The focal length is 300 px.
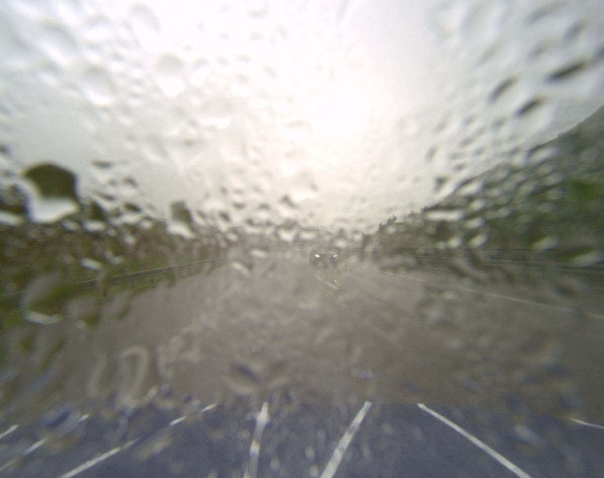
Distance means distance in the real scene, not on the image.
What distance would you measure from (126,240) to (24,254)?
12.8 m

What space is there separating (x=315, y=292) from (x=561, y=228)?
139ft

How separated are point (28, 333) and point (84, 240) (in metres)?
15.8

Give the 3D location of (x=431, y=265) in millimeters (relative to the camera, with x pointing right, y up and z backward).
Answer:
(8249, -1780, -20818)

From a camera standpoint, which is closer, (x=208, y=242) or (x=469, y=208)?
(x=208, y=242)

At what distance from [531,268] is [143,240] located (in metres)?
29.2

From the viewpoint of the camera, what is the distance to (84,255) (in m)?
16.1

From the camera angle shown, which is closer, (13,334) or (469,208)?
(13,334)

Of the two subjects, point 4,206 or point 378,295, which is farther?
point 4,206

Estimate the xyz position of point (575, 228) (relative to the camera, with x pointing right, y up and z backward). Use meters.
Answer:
(31.14, 1.09, -39.12)

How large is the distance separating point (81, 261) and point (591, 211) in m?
49.2

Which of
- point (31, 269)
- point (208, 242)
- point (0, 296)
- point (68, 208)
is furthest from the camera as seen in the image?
point (208, 242)

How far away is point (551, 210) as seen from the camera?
146ft

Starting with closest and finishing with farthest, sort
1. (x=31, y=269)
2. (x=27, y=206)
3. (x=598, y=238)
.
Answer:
(x=31, y=269) → (x=27, y=206) → (x=598, y=238)

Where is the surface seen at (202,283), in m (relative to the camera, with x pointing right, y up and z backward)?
(-5.11, -2.25, -14.54)

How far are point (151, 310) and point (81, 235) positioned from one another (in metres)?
16.1

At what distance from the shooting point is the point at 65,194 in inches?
828

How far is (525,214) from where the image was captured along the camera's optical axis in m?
47.4

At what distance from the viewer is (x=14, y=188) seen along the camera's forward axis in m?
15.8

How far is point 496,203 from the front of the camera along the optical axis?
59.1m

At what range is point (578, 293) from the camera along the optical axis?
11.1 metres

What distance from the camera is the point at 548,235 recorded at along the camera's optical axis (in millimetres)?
41041

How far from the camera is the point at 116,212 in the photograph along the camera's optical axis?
22684 millimetres
